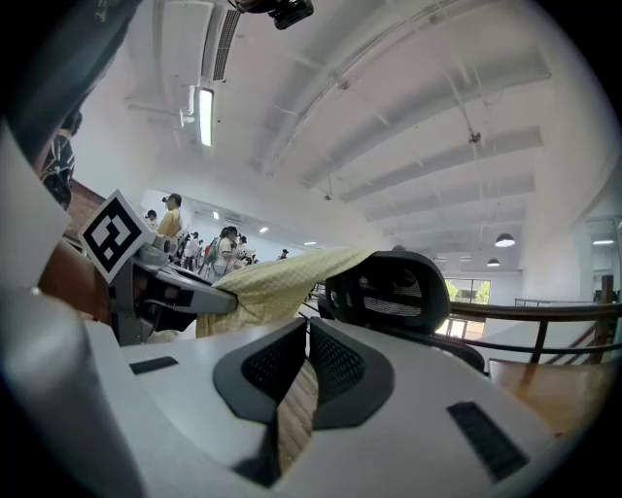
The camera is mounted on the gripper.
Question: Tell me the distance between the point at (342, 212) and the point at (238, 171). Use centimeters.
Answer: About 354.7 cm apart.

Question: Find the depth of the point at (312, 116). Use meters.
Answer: Looks like 1.956 m.

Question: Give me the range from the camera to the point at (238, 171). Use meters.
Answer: Around 3.618 m.

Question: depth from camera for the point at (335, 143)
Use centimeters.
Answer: 264.8 cm or so.

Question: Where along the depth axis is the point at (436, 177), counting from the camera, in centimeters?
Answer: The point at (436, 177) sits about 265.4 cm away.

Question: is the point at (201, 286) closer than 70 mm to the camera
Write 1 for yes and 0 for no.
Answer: 0

